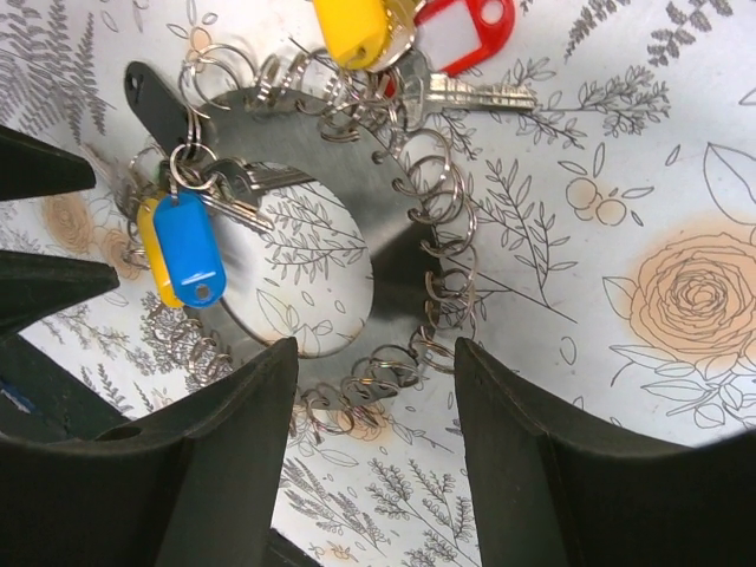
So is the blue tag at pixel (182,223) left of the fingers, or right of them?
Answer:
left
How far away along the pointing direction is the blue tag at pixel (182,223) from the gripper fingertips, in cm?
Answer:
about 6.1 cm
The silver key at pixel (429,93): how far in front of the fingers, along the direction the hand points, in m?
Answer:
about 0.062 m
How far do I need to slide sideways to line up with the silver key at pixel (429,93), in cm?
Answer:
1.7 cm to the right
